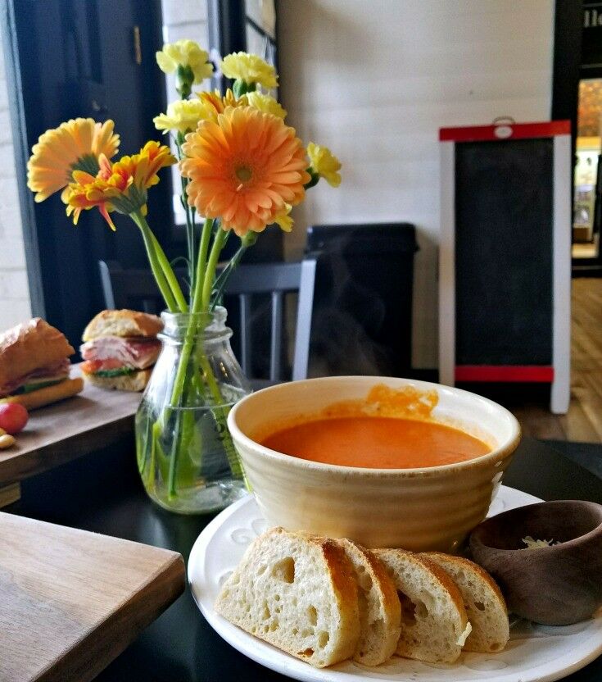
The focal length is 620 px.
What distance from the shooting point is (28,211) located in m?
1.67

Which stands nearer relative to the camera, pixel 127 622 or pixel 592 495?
pixel 127 622

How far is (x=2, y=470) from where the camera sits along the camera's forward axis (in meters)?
0.73

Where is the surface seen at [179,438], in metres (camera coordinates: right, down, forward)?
(-0.14, 0.11, 0.71)

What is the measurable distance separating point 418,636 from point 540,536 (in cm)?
15

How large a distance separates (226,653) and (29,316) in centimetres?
152

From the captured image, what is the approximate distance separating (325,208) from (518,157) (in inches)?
42.7

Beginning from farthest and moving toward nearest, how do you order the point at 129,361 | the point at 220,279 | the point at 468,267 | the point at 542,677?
the point at 468,267
the point at 129,361
the point at 220,279
the point at 542,677

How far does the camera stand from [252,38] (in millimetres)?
3105

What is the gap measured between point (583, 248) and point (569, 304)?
747 centimetres

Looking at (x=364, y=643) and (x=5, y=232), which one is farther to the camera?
(x=5, y=232)

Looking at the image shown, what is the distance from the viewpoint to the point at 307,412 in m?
0.68

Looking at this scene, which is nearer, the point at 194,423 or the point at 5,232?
the point at 194,423

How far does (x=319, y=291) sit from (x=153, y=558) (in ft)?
8.81

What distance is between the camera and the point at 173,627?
511 mm

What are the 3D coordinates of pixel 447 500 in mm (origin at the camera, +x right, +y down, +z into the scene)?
(115, 125, 486)

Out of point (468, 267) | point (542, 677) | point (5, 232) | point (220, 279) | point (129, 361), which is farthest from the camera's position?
point (468, 267)

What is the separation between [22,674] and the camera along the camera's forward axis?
384mm

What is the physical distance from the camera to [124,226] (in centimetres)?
210

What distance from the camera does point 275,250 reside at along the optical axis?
11.1ft

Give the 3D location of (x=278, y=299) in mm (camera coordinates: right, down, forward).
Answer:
(-55, -99, 1485)

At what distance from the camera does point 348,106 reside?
11.4 ft

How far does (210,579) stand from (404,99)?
3300 millimetres
